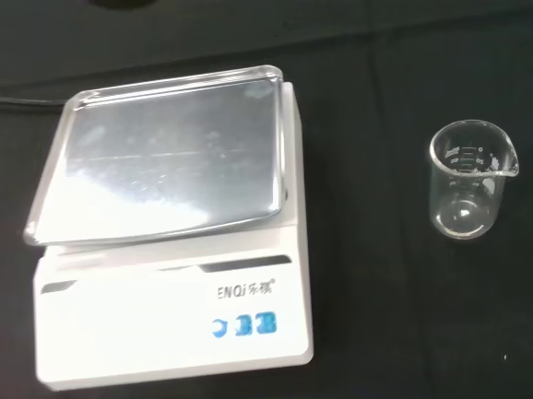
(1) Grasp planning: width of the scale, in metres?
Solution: 0.193 meters
